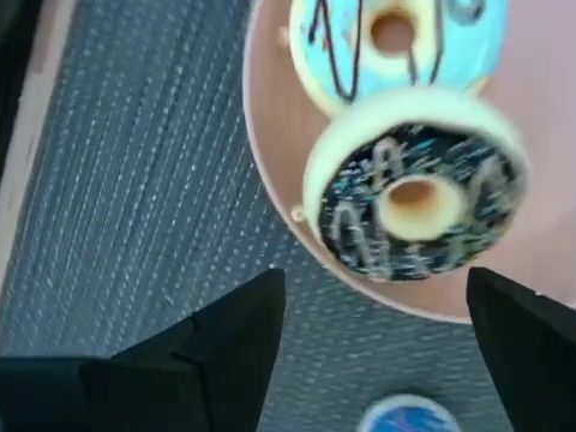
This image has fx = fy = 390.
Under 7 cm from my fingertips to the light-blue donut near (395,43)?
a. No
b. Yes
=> a.
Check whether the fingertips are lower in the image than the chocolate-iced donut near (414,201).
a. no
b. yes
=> b.
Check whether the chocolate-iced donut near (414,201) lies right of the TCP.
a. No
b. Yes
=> b.
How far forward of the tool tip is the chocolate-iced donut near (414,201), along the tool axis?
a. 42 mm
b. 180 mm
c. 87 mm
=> a.
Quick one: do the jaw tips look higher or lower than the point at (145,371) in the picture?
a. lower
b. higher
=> b.
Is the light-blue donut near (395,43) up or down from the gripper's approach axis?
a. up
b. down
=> a.
